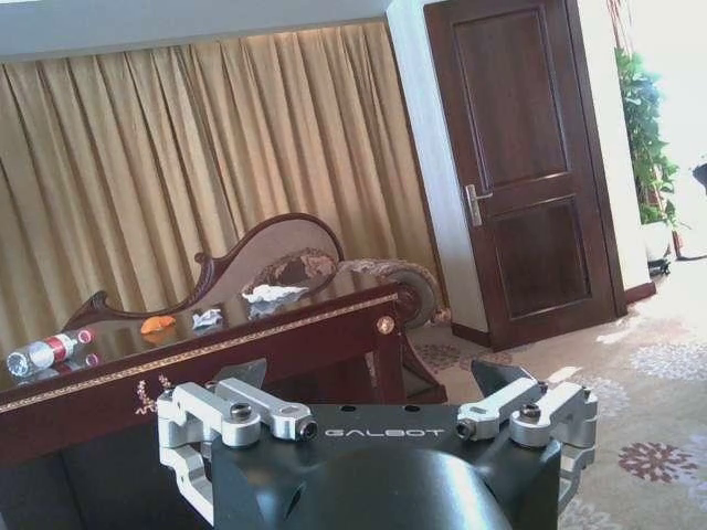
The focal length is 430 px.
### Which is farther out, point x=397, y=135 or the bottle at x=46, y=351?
Point x=397, y=135

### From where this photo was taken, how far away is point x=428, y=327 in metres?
3.26 metres

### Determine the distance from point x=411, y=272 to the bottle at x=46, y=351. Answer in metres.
1.31 metres

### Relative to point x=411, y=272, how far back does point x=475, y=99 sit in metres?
0.59 metres

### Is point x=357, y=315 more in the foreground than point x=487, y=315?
Yep

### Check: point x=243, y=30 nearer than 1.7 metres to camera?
Nope

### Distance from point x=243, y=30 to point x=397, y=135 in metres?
1.31 metres

